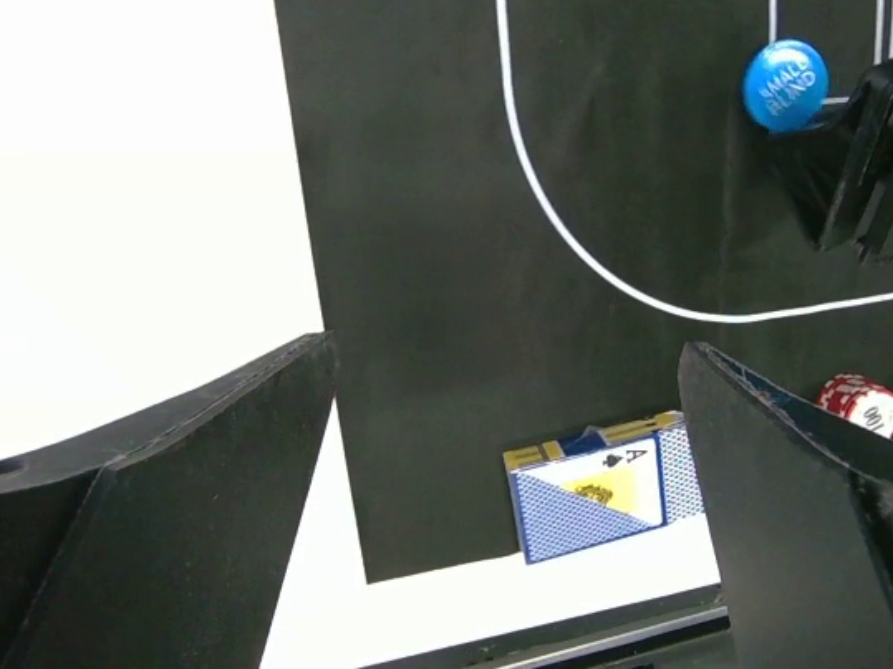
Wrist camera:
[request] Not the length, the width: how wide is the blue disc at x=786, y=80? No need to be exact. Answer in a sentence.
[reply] The estimated width of the blue disc at x=786, y=80 is 44 millimeters.
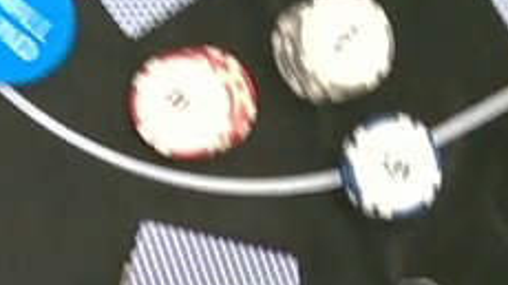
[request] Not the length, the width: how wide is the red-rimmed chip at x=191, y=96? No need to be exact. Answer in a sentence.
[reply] The estimated width of the red-rimmed chip at x=191, y=96 is 49 millimeters.
